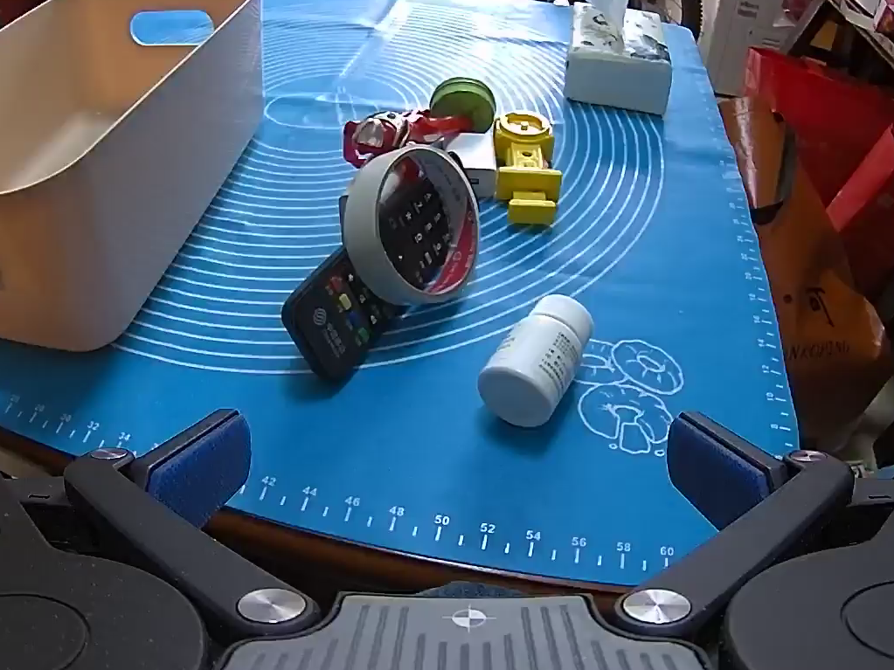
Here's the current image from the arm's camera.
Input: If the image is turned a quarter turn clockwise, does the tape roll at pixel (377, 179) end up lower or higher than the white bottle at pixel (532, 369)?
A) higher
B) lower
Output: A)
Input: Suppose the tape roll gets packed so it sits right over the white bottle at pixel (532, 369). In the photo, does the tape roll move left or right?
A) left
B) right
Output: B)
